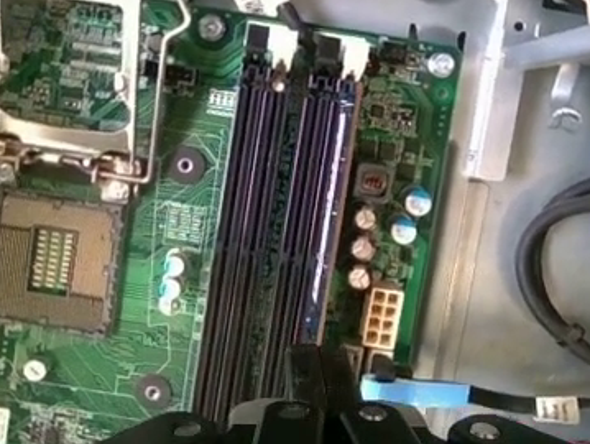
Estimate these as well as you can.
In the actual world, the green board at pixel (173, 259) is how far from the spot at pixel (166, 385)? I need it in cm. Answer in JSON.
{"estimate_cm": 4.3}
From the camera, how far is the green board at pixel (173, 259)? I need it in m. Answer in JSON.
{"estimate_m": 0.203}
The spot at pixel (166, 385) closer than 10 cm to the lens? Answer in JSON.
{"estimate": false}
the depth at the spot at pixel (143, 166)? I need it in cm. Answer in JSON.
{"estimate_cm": 20.0}
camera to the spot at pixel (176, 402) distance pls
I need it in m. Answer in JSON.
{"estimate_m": 0.217}
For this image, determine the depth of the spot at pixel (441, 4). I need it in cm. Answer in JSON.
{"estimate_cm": 20.9}
